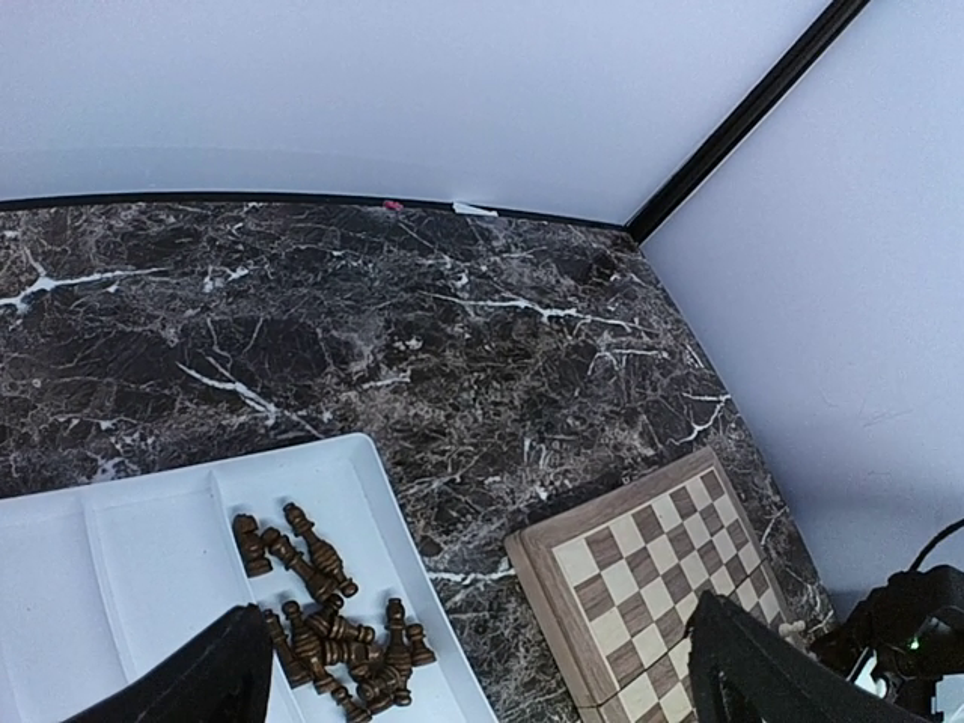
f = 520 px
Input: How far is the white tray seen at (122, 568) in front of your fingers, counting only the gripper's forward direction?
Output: 4.0 in
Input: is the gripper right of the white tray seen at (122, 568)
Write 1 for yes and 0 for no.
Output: 1
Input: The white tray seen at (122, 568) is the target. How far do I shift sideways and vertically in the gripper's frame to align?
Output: left 7.9 in, down 4.5 in
